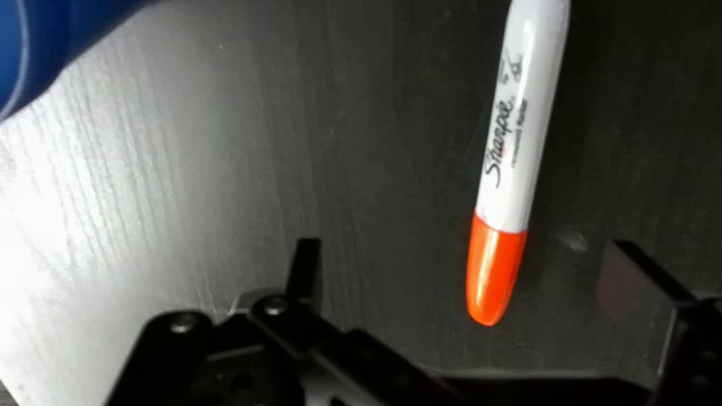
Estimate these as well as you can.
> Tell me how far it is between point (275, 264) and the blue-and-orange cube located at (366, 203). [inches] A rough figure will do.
no blue-and-orange cube in this image
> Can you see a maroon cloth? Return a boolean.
false
> Check whether the camera can see a pen. Return a boolean.
true
> Tell me which of point (122, 30) and point (455, 257) is more distant from the lens.
point (455, 257)
> I need to know if the black table located at (363, 160) is closer than 4 inches to the camera. Return a boolean.
false
